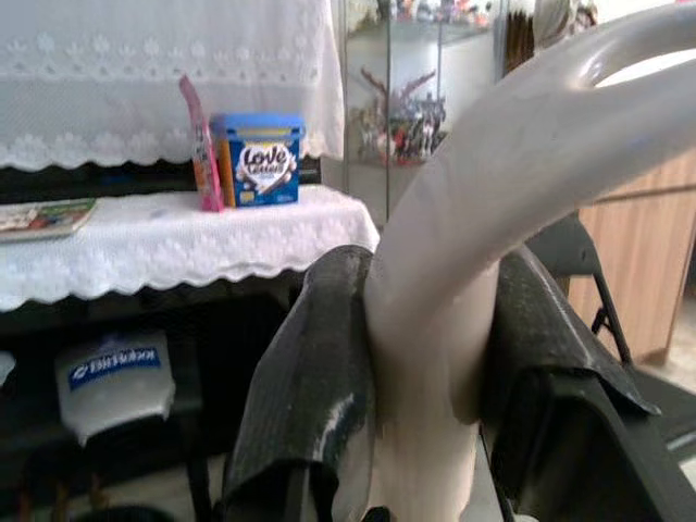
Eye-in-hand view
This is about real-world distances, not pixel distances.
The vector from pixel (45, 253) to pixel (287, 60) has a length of 0.62 m.
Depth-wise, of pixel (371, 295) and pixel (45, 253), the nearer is pixel (371, 295).
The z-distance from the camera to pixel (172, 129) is 0.91 m.
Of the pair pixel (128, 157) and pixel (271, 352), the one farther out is pixel (128, 157).
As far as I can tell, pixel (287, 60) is 0.96 m from the camera.
